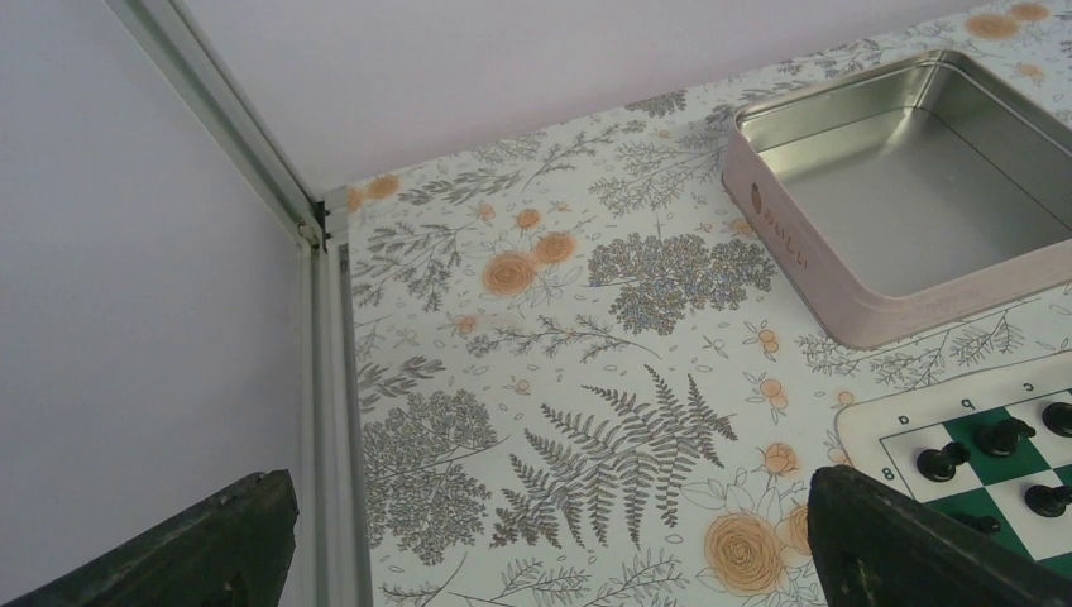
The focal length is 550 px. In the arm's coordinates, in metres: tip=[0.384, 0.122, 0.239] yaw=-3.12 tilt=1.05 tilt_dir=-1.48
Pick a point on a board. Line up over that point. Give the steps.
Board: at (909, 423)
Where the gripper would land: below the picture
Gap right in the picture: about 0.179 m
Gap up in the picture: about 0.095 m
Picture right, in the arm's axes = (cos(yaw), sin(yaw)) = (cos(-3.12), sin(-3.12)) = (-1.000, -0.022)
Picture up, in the arm's axes = (-sin(yaw), cos(yaw)) = (0.022, -1.000)
Move = gap right * picture right + gap up * picture up = 0.179 * (-1.000, -0.022) + 0.095 * (0.022, -1.000) = (-0.177, -0.099) m
Target = tip + move = (0.384, 0.122) + (-0.177, -0.099) = (0.207, 0.023) m
Distance to move = sqrt((-0.177)^2 + (-0.099)^2) = 0.203 m
Lined up before moving (within 0.02 m)? 0.203 >= 0.02, so no
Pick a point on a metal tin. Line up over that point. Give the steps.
Metal tin: at (899, 173)
Where the gripper would land: below the picture
Gap right in the picture: about 0.243 m
Gap up in the picture: about 0.291 m
Picture right, in the arm's axes = (cos(yaw), sin(yaw)) = (cos(-3.12), sin(-3.12)) = (-1.000, -0.022)
Picture up, in the arm's axes = (-sin(yaw), cos(yaw)) = (0.022, -1.000)
Move = gap right * picture right + gap up * picture up = 0.243 * (-1.000, -0.022) + 0.291 * (0.022, -1.000) = (-0.237, -0.296) m
Target = tip + move = (0.384, 0.122) + (-0.237, -0.296) = (0.147, -0.174) m
Distance to move = sqrt((-0.237)^2 + (-0.296)^2) = 0.379 m
Lined up before moving (within 0.02 m)? 0.379 >= 0.02, so no
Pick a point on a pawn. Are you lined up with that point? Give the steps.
Pawn: at (936, 462)
Where the gripper would land: below the picture
Gap right in the picture: about 0.180 m
Gap up in the picture: about 0.068 m
Picture right, in the arm's axes = (cos(yaw), sin(yaw)) = (cos(-3.12), sin(-3.12)) = (-1.000, -0.022)
Picture up, in the arm's axes = (-sin(yaw), cos(yaw)) = (0.022, -1.000)
Move = gap right * picture right + gap up * picture up = 0.180 * (-1.000, -0.022) + 0.068 * (0.022, -1.000) = (-0.179, -0.072) m
Target = tip + move = (0.384, 0.122) + (-0.179, -0.072) = (0.205, 0.050) m
Distance to move = sqrt((-0.179)^2 + (-0.072)^2) = 0.193 m
Lined up (within 0.02 m)? 0.193 >= 0.02, so no
